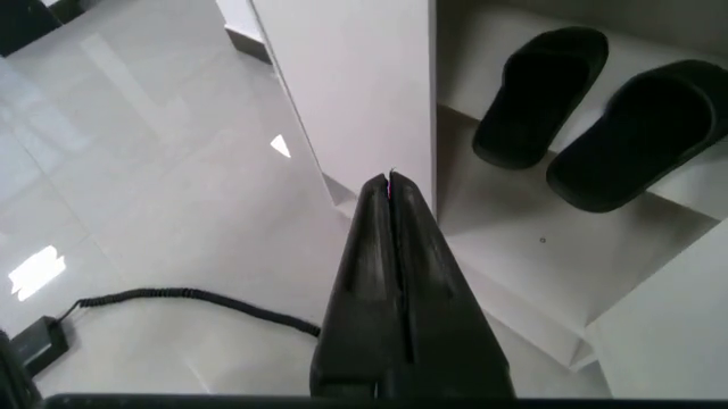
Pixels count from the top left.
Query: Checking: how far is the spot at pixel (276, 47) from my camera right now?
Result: 0.444m
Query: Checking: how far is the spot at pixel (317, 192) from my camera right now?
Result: 0.838m
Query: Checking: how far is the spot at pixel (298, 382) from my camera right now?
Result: 0.627m
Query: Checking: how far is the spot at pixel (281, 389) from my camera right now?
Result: 0.623m
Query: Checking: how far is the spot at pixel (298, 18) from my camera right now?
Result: 0.382m
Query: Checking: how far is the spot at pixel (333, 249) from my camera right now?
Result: 0.749m
